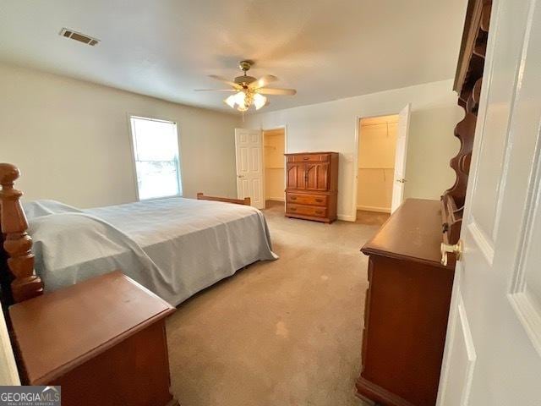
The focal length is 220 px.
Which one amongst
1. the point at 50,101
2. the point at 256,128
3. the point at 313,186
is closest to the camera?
the point at 50,101

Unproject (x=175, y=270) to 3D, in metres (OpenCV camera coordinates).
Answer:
(-0.82, 0.58, 1.93)

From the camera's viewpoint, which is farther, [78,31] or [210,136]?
[210,136]

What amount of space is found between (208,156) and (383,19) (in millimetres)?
4162

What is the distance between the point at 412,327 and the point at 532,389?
918 mm

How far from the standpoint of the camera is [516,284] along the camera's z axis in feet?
1.07

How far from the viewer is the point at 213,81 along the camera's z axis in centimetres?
338

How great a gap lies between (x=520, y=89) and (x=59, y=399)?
1395mm

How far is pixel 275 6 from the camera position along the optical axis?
69.6 inches

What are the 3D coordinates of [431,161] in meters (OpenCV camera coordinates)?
(2.65, -0.69, 3.67)

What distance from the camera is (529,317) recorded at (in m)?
0.28

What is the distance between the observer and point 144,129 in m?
4.18

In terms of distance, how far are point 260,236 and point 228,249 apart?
542mm

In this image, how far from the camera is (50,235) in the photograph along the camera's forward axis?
132 centimetres

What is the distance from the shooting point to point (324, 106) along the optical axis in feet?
15.4

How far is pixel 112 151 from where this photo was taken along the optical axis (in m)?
3.73

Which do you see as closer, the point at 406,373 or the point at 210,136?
the point at 406,373

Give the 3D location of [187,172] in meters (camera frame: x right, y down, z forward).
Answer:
(-1.81, -0.65, 4.86)

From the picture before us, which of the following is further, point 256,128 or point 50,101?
point 256,128

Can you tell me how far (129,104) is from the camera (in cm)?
388

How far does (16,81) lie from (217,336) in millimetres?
3907

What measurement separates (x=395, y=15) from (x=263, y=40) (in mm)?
1185

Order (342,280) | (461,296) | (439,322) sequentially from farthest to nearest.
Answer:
(342,280), (439,322), (461,296)
